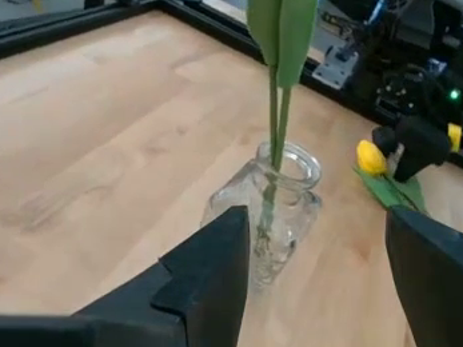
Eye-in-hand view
Tell me how far into the scene the vase near 276,194 sits, measured from the camera.
Roughly 11 inches

Left or right: which way must the jaws travel to line up with the vase near 276,194?
Left

